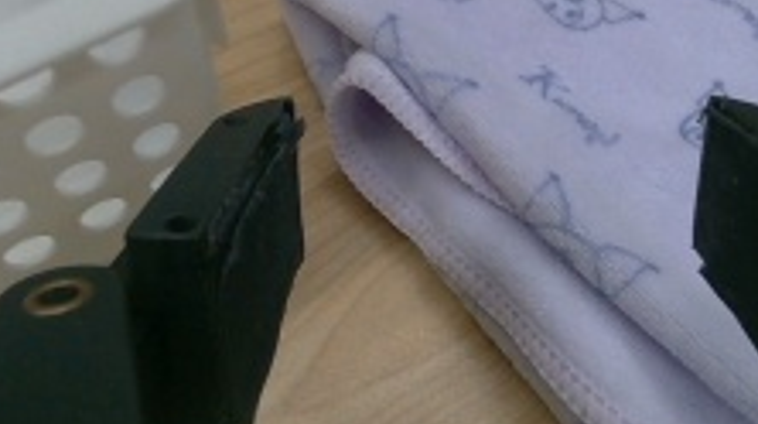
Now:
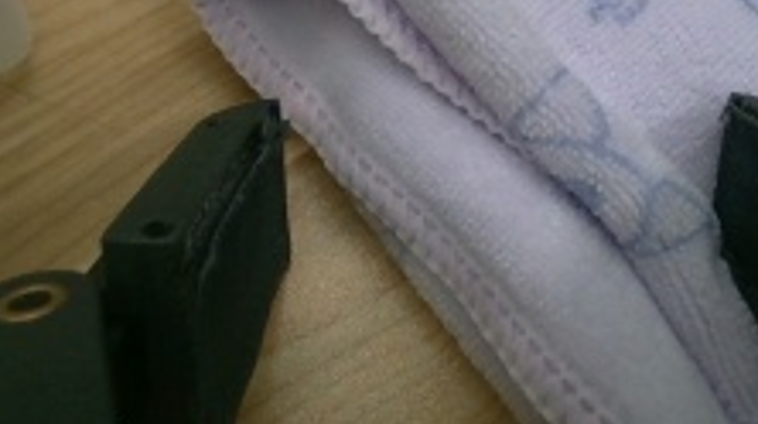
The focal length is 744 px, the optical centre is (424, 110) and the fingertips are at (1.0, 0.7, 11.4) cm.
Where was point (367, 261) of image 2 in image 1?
[449, 317]
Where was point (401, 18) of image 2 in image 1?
[463, 155]
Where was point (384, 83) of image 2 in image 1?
[457, 198]
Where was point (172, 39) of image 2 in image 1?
[317, 177]
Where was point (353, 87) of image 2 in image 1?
[440, 203]
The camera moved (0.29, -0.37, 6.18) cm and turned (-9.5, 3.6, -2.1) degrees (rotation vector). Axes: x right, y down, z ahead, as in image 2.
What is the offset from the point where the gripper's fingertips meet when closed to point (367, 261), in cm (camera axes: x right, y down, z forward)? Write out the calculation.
In image 1: (449, 317)
Lens distortion: small
Without the rotation = (449, 317) rotated by (9.5, -3.6, 2.1) degrees = (397, 189)
Shift in y = 189 - 261 = -72 px
Pixels from centre = 189 - 110 = 79 px
Depth = (focal length · move down - pixels from centre · move ahead) / shift = (744 · (-0.37) - 79 · 6.18) / (-72) = (-275.28 - 488.22) / (-72) = -763.5 / (-72) = 10.6 cm
Right of the camera = (x - centre x) · depth / focal length = (367 - 424) · 10.6 / 744 = -0.8 cm
Down from the camera = (y - centre y) · depth / focal length = (261 - 110) · 10.6 / 744 = 2.2 cm
From the fingertips = (right, down, depth) - fingertips = (-0.8, 2.2, 10.6) - (1.0, 0.7, 11.4) = (-1.8, 1.5, -0.8) cm
If I closed now, would that point be between the fingertips? maybe
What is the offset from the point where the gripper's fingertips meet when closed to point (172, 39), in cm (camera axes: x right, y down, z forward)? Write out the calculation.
In image 1: (317, 177)
Lens distortion: small
Without the rotation = (317, 177) rotated by (9.5, -3.6, 2.1) degrees = (269, 49)
Shift in x = 269 - 172 = 97 px
Pixels from centre = 269 - 424 = -155 px
Depth = (focal length · move right - pixels from centre · move ahead) / shift = (744 · 0.29 - (-155) · 6.18) / 97 = (215.76 - (-957.9)) / 97 = 1173.66 / 97 = 12.1 cm
Right of the camera = (x - centre x) · depth / focal length = (172 - 424) · 12.1 / 744 = -4.1 cm
Down from the camera = (y - centre y) · depth / focal length = (39 - 110) · 12.1 / 744 = -1.2 cm
From the fingertips = (right, down, depth) - fingertips = (-4.1, -1.2, 12.1) - (1.0, 0.7, 11.4) = (-5.1, -1.9, 0.7) cm
If I closed now, would that point be between the fingertips? no
